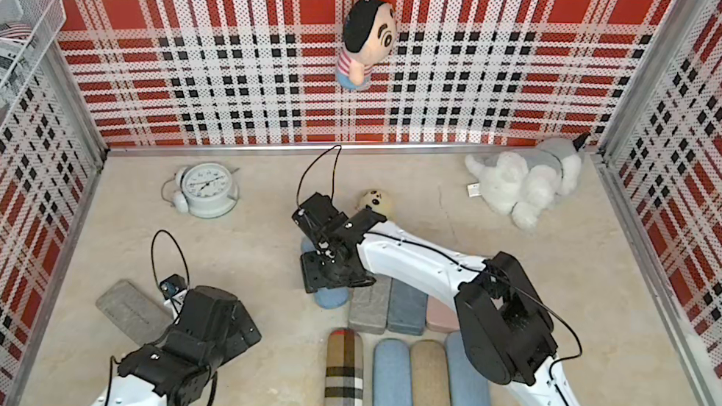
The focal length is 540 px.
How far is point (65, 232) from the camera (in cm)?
114.8
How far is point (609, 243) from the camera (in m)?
1.082
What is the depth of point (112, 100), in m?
1.170
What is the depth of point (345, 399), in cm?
83.6
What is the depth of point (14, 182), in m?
0.968
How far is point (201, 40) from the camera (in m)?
1.068
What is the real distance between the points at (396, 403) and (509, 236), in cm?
43.7
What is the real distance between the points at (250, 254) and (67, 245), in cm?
39.9
